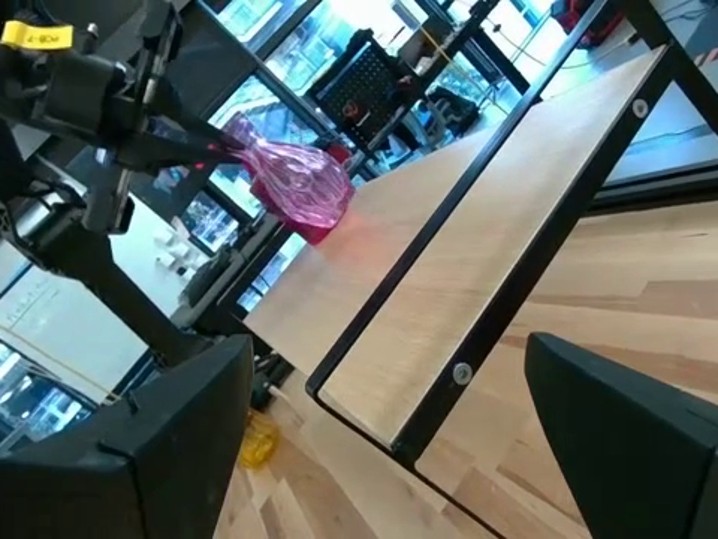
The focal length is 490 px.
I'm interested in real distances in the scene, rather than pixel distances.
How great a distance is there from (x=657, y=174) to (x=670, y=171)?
0.013 m

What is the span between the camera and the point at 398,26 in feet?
10.780

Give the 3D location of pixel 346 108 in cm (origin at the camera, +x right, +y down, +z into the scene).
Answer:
(-6.7, -84.0, 253.8)

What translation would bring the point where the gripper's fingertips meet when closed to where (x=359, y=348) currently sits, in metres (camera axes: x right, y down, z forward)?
(-0.008, 0.019, 0.125)

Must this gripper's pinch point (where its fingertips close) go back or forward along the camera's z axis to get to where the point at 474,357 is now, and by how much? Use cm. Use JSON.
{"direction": "forward", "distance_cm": 5.9}

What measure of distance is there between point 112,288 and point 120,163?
0.293 meters

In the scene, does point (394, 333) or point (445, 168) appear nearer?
point (394, 333)

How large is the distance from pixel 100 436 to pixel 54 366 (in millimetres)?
3493

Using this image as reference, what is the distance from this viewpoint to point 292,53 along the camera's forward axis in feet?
10.918

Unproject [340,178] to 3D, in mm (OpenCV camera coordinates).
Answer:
(-15, -73, 392)

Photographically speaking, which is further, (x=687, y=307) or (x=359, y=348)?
(x=687, y=307)

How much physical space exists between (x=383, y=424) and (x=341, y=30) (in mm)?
3603

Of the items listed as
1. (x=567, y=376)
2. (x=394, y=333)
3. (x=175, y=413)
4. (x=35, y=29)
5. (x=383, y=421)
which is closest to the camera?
(x=175, y=413)

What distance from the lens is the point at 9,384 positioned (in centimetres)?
292.5

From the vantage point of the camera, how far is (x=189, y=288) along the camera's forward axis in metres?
1.287

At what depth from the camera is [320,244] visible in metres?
0.482

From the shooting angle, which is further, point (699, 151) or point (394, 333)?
point (699, 151)

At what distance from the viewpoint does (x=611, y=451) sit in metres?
0.078

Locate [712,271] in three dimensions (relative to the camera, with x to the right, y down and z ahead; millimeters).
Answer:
(215, 1, 297)

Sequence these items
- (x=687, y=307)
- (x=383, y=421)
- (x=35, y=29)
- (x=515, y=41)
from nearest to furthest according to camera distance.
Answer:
(x=383, y=421) → (x=687, y=307) → (x=35, y=29) → (x=515, y=41)

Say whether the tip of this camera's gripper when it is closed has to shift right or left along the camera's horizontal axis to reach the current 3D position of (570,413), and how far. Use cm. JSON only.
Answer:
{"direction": "right", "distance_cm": 3.0}

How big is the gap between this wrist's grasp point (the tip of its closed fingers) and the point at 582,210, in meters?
0.118

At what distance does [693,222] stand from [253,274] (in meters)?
1.015

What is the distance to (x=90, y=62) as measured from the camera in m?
0.335

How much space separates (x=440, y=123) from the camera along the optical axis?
375.3 cm

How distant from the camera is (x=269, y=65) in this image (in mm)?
3321

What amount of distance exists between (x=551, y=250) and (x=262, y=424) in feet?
1.871
